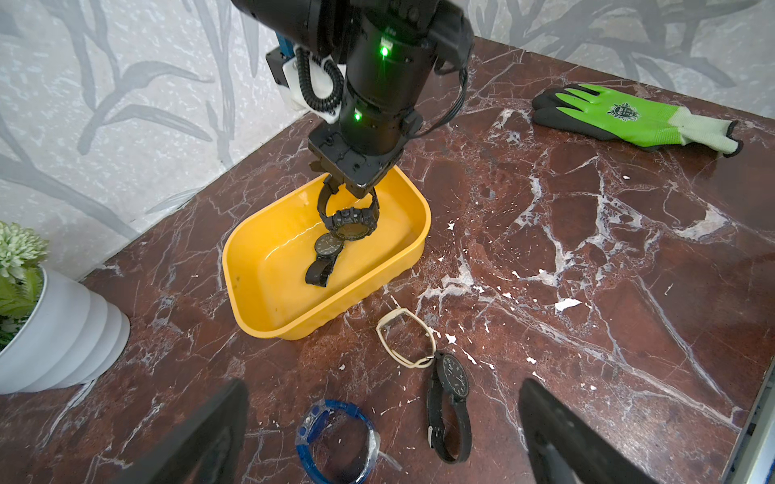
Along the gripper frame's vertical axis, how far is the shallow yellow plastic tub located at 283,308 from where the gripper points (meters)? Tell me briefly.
Go 0.146 metres down.
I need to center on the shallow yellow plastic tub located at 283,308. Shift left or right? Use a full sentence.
It's left for the shallow yellow plastic tub located at 283,308.
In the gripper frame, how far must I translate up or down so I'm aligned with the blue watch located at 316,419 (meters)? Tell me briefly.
Move 0.174 metres down.
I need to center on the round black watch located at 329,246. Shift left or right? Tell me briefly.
It's left for the round black watch located at 329,246.
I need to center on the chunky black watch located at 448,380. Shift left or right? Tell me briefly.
It's right for the chunky black watch located at 448,380.
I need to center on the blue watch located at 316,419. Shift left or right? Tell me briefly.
It's left for the blue watch located at 316,419.
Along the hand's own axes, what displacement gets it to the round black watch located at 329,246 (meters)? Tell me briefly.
It's 0.078 metres left, 0.089 metres down and 0.270 metres forward.
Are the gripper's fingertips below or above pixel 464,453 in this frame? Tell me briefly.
In the frame, the gripper's fingertips are above pixel 464,453.
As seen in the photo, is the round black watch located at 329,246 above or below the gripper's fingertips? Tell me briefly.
In the photo, the round black watch located at 329,246 is above the gripper's fingertips.
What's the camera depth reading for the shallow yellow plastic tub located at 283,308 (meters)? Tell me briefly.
Roughly 0.355 metres from the viewpoint.
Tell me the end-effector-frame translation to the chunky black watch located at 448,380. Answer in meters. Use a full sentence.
Move the gripper 0.058 metres right, 0.136 metres down and 0.109 metres forward.
